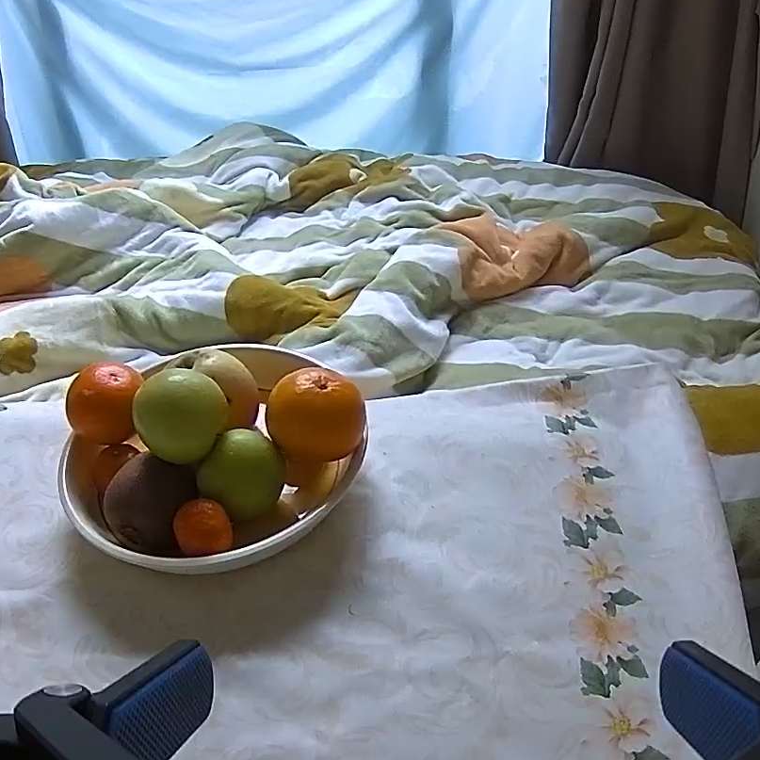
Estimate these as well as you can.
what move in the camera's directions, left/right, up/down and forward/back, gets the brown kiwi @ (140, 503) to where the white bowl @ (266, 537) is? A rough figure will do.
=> right 7 cm, down 2 cm, forward 2 cm
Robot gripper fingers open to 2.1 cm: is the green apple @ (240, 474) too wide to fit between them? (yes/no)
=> yes
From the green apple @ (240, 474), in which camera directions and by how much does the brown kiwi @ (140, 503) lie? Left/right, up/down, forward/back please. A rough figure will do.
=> left 6 cm, down 2 cm, back 1 cm
